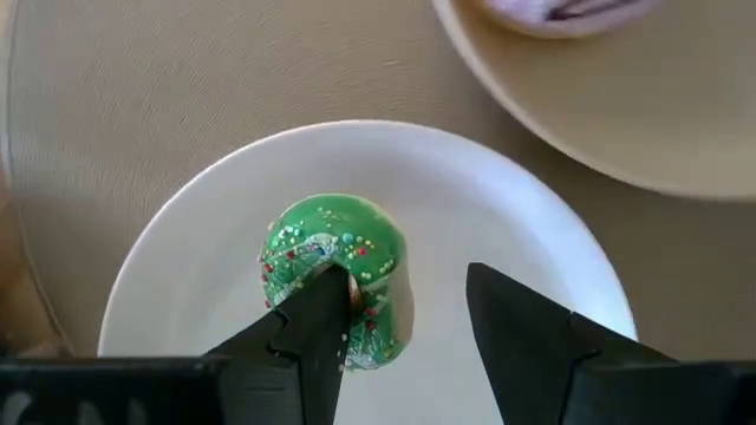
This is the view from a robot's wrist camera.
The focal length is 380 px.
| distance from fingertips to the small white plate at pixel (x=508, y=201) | 5.1 centimeters |
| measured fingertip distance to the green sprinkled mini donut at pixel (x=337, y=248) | 2.7 centimeters |
